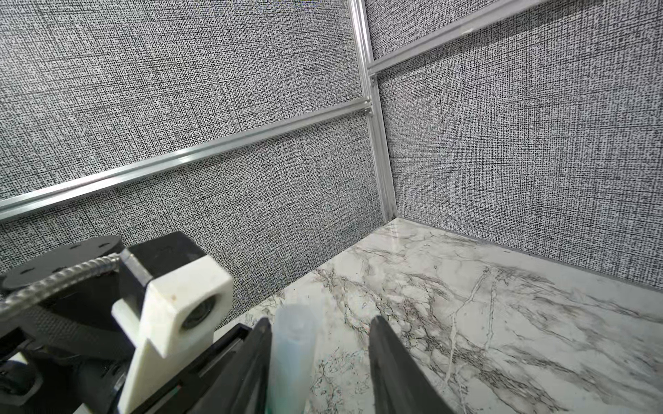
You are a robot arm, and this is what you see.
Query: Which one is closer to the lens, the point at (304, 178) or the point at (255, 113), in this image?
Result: the point at (255, 113)
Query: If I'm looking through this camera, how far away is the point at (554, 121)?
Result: 45 centimeters
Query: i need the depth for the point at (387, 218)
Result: 89 centimeters
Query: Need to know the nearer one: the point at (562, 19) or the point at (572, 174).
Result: the point at (562, 19)
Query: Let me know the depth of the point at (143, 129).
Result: 49 centimeters
